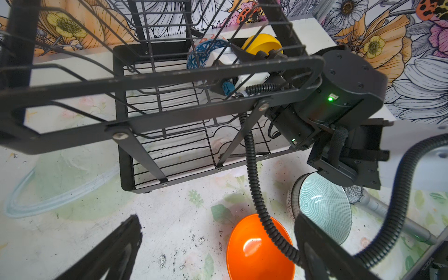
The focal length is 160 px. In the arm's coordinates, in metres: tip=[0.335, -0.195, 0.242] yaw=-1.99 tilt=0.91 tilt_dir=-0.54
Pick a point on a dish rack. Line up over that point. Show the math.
Dish rack: pixel (196, 119)
Spot straight below the gripper: (198, 216)
Offset right in the picture: about -0.016 m
Offset up in the picture: about 0.062 m
Picture right, in the arm's axes = (cos(yaw), sin(yaw)) = (cos(-1.99), sin(-1.99)) = (-0.407, -0.913)
Picture up, in the arm's axes = (-sin(yaw), cos(yaw)) = (0.913, -0.407)
Move = offset right * picture right + offset up * picture up = -0.016 * (-0.407, -0.913) + 0.062 * (0.913, -0.407) = (0.063, -0.011) m
Target = tip + move = (0.335, -0.195) + (0.063, -0.011) = (0.398, -0.206) m
Length of the move = sqrt(0.063^2 + (-0.011)^2) = 0.064 m
Lined up before moving (within 0.02 m)? 0.064 >= 0.02, so no
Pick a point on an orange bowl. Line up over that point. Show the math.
Orange bowl: pixel (257, 260)
Spot straight below the gripper: (198, 216)
Offset right in the picture: about 0.105 m
Offset up in the picture: about -0.065 m
Picture right, in the arm's axes = (cos(yaw), sin(yaw)) = (cos(-1.99), sin(-1.99)) = (-0.407, -0.913)
Picture up, in the arm's axes = (-sin(yaw), cos(yaw)) = (0.913, -0.407)
Move = offset right * picture right + offset up * picture up = 0.105 * (-0.407, -0.913) + (-0.065) * (0.913, -0.407) = (-0.102, -0.069) m
Target = tip + move = (0.335, -0.195) + (-0.102, -0.069) = (0.233, -0.264) m
Length of the move = sqrt((-0.102)^2 + (-0.069)^2) = 0.123 m
Lined up before moving (within 0.02 m)? 0.123 >= 0.02, so no
